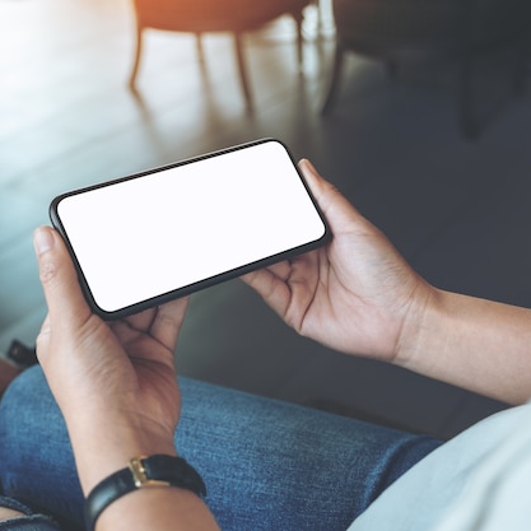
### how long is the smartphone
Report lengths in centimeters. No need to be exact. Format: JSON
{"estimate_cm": 14}

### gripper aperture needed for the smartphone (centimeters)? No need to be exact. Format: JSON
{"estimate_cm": 7}

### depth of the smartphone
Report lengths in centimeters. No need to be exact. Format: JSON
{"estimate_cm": 57}

